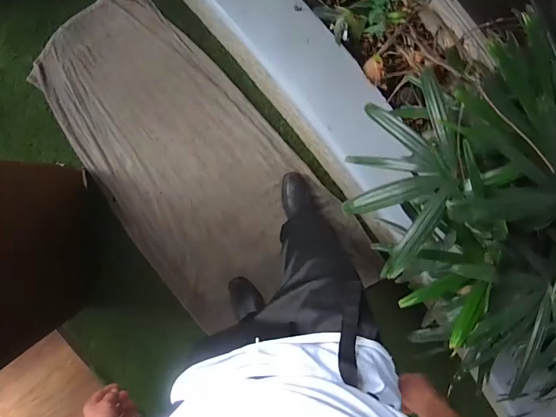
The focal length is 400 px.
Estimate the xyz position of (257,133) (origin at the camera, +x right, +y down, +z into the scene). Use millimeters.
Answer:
(-65, -240, 1257)

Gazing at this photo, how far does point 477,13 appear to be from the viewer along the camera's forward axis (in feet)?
2.513

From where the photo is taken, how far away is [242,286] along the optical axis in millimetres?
1272

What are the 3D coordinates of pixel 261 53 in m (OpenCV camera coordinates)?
(-0.034, -0.344, 0.827)

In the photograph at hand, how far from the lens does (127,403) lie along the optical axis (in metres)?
0.617

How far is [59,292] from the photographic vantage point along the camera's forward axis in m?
1.113

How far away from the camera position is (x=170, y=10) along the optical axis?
1205mm

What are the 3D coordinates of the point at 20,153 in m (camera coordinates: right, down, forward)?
(-0.940, -0.200, 1.211)

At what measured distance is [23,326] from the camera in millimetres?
982

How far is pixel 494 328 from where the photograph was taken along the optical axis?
462mm

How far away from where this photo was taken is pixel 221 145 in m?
1.259

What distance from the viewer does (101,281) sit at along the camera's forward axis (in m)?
1.219
